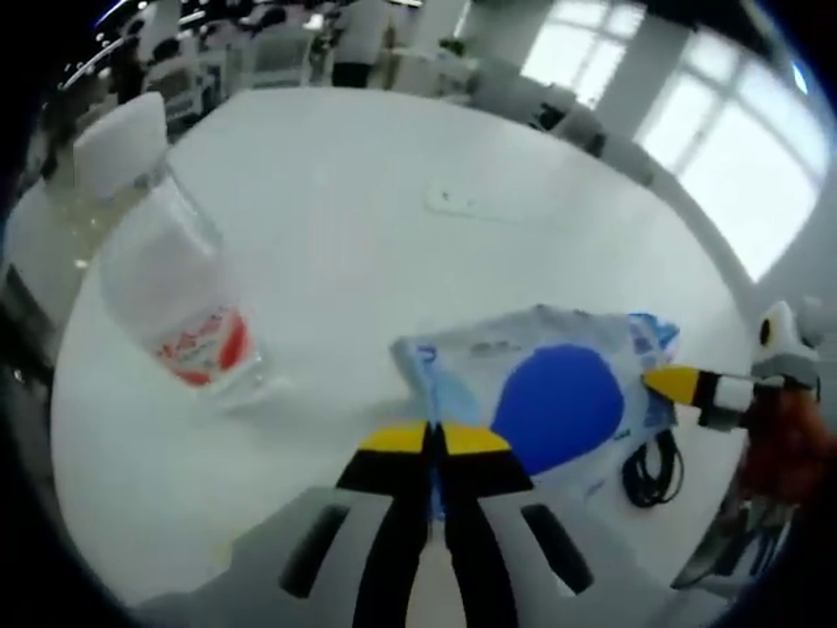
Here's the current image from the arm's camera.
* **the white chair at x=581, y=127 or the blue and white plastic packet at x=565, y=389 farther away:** the white chair
